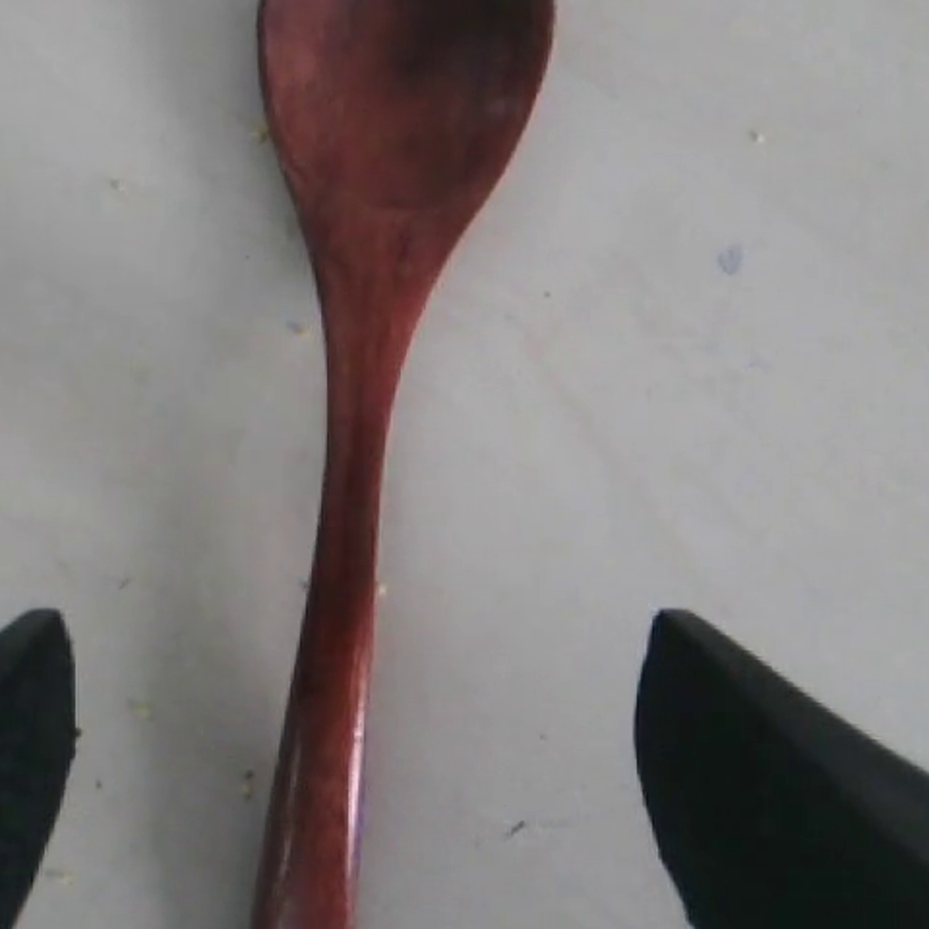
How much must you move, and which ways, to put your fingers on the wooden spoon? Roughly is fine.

Right 1 centimetre / up 7 centimetres / forward 4 centimetres

